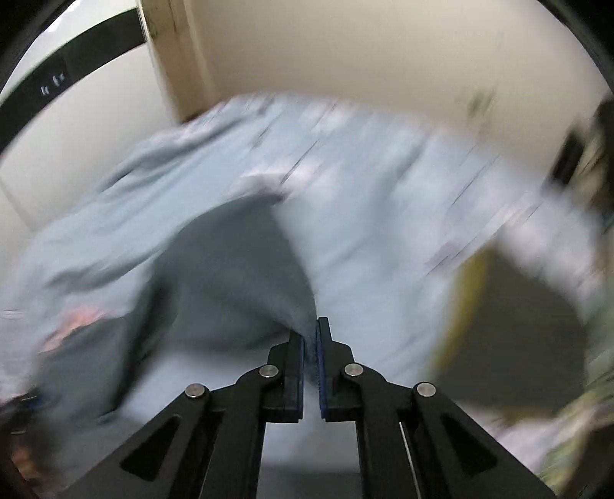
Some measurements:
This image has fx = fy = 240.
The picture puts the blue floral cover at <384, 215> at a depth of 37.7 centimeters.
Looking at the spot at <372, 240> and the spot at <379, 126>, the camera sits closer to the spot at <372, 240>.
The depth of the spot at <118, 228> is 42.7 centimeters.
